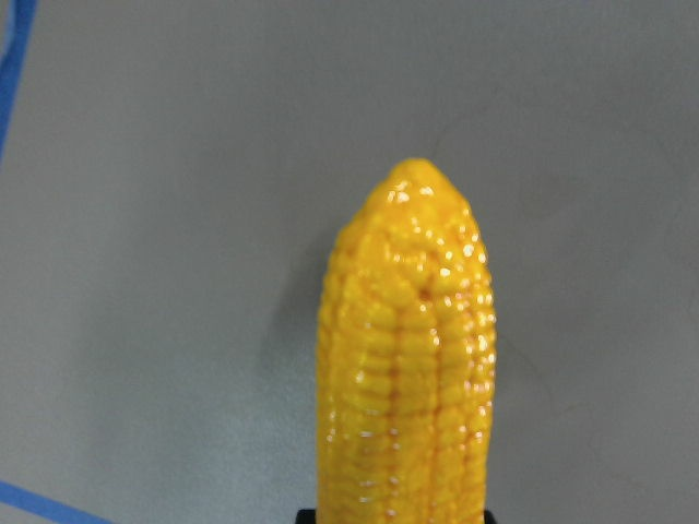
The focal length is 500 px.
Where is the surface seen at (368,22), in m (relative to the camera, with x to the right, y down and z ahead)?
(0.006, -0.071, 0.149)

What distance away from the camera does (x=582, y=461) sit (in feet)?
0.612

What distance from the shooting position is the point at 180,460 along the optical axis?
196 mm

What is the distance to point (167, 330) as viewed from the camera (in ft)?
0.591

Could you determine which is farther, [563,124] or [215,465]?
[215,465]

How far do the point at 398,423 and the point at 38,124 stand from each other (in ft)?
0.474

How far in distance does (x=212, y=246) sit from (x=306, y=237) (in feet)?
0.106

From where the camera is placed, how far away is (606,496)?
0.190 metres

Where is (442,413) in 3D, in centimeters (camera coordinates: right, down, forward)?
(2.3, 3.7, 12.2)

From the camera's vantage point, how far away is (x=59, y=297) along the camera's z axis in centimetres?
17.8

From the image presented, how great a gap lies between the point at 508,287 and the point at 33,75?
0.167m

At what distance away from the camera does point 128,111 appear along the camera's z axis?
0.159 m

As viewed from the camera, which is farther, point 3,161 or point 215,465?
point 215,465

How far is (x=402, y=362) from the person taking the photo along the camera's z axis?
0.388ft

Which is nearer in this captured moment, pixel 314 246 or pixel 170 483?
pixel 314 246

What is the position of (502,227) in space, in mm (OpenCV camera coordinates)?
(50, -11, 165)

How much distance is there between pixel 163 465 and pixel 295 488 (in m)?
0.052

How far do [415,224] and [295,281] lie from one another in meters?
0.063

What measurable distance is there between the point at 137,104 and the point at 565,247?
0.145m

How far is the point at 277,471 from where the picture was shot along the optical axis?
195mm

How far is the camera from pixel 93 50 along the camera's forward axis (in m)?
0.154
